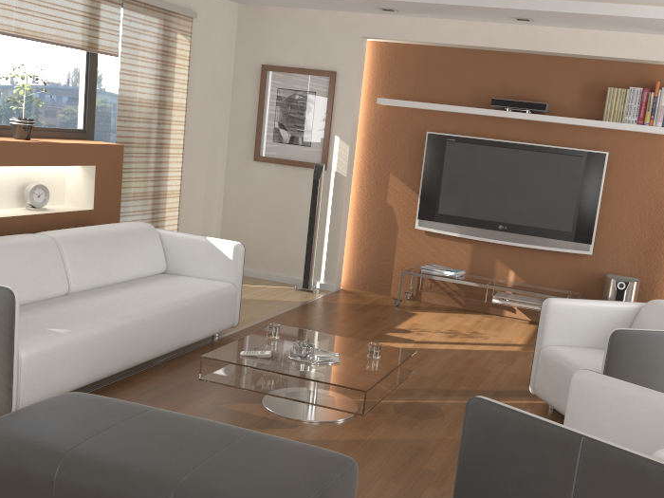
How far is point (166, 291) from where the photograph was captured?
5334mm

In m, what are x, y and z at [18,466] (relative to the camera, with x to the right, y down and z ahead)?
(-1.07, 0.74, 2.89)

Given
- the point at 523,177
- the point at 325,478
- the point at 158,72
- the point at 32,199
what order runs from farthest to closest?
the point at 523,177, the point at 158,72, the point at 32,199, the point at 325,478

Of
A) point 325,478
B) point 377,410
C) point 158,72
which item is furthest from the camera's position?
point 158,72

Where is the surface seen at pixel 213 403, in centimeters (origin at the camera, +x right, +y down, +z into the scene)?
(-63, 83, 449)

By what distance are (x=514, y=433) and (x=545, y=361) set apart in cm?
219

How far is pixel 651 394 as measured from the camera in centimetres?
315

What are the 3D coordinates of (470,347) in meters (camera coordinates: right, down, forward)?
(1.05, 0.74, 6.26)

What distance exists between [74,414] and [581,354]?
290 centimetres

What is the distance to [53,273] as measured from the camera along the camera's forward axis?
492 centimetres

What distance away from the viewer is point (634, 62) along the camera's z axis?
6.95 metres

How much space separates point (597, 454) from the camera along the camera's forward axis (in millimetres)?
2547

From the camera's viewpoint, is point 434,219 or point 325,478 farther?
point 434,219

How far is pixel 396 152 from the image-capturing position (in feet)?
25.5

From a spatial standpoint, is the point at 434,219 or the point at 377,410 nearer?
the point at 377,410

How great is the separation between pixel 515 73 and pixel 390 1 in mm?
1382

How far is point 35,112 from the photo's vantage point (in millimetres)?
6007

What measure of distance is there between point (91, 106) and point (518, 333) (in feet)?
12.5

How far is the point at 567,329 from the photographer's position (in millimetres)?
4979

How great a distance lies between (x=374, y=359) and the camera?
179 inches

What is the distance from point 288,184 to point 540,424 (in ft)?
18.0

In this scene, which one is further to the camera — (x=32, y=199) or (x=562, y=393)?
(x=32, y=199)

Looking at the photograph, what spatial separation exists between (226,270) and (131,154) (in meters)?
1.46
